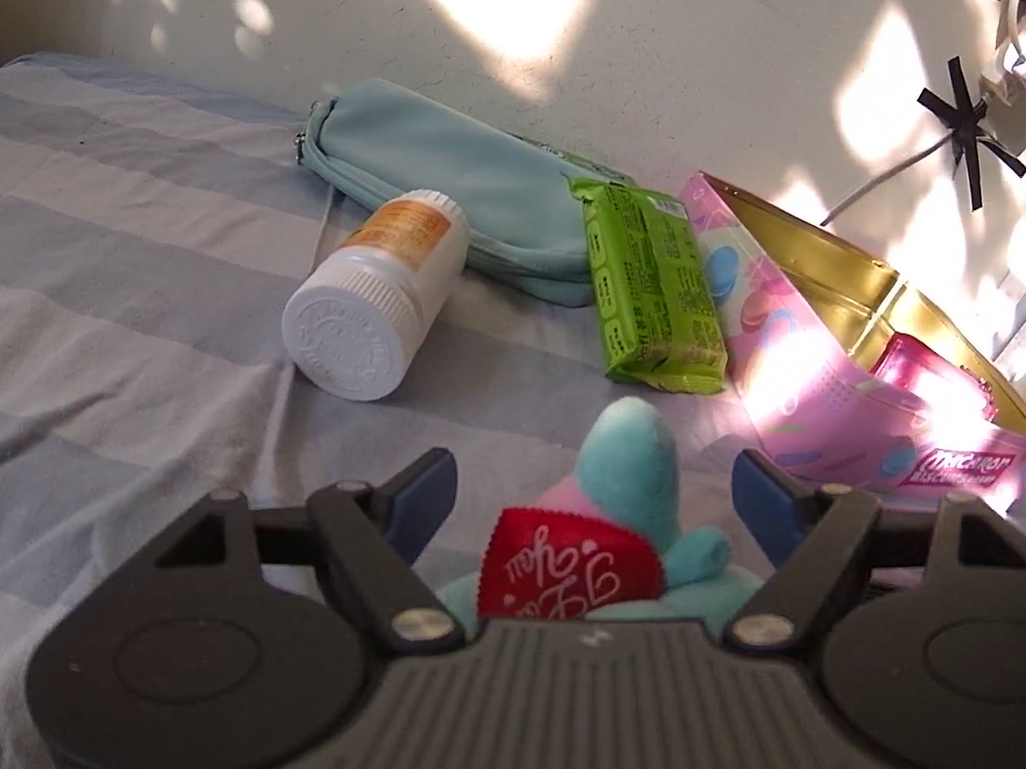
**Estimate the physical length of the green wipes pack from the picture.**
Around 12.0 cm long.

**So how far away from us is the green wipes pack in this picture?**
I'd estimate 29.3 cm.

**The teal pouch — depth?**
Its depth is about 33.4 cm.

